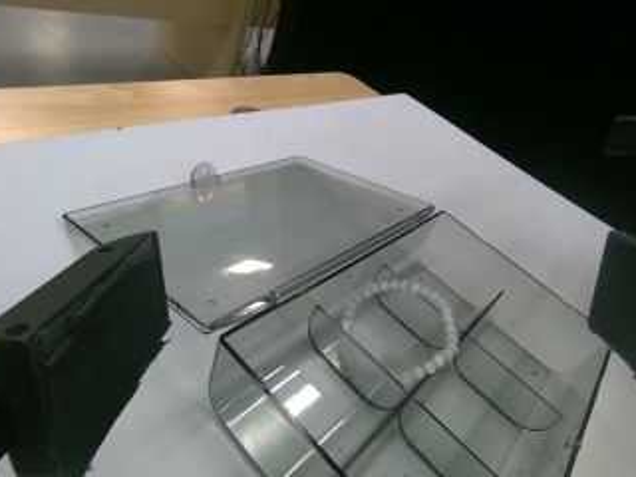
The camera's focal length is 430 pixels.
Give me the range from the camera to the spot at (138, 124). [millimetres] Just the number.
366
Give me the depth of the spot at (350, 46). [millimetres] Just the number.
1242
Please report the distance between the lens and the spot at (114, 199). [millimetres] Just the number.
258
